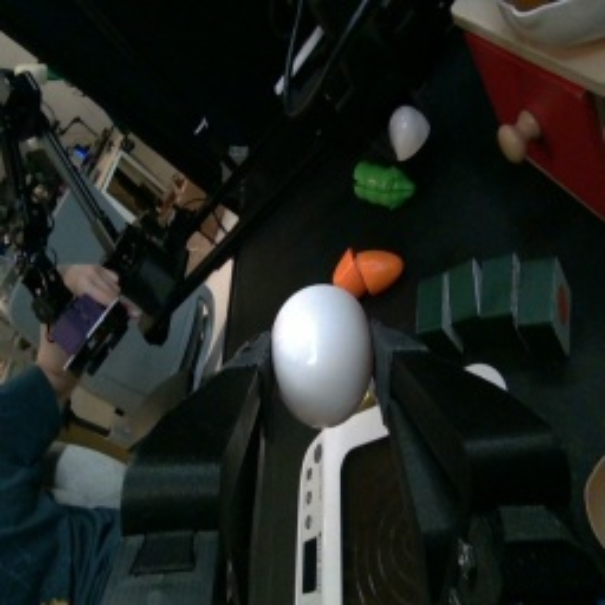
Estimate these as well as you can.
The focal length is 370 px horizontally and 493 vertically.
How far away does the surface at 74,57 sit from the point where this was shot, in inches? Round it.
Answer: The camera is 21 in from the surface at 74,57.
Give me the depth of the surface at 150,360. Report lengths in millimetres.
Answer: I'd say 1015 mm.
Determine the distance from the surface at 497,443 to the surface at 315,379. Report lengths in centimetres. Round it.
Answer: The distance is about 6 cm.
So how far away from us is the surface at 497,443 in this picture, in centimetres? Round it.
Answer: I'd estimate 7 cm.
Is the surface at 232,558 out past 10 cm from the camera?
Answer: No
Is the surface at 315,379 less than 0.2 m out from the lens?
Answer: Yes
